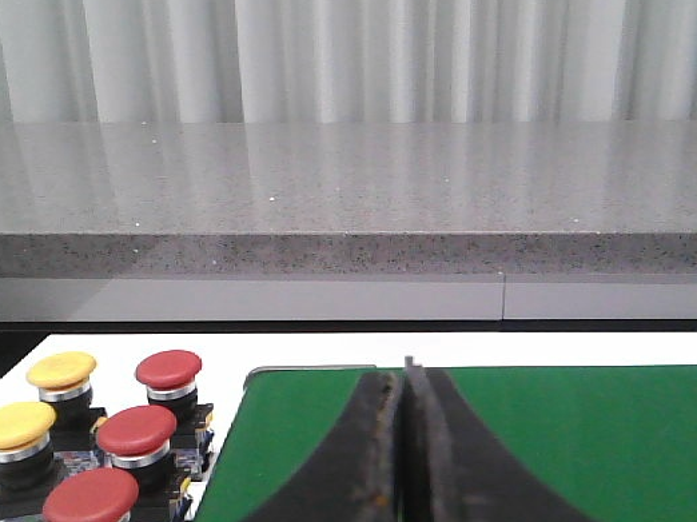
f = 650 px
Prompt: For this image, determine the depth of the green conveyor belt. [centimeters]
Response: Approximately 31.4 centimetres

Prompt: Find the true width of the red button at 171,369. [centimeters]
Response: Approximately 3.6 centimetres

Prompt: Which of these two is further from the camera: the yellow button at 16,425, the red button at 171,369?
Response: The red button

